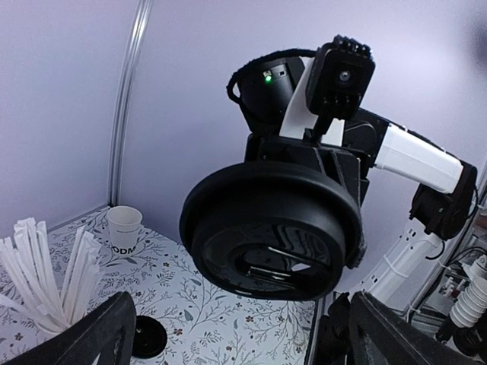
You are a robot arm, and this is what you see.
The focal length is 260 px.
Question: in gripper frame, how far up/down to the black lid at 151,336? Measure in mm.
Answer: 342 down

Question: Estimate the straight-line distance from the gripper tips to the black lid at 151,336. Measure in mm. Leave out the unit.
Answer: 417

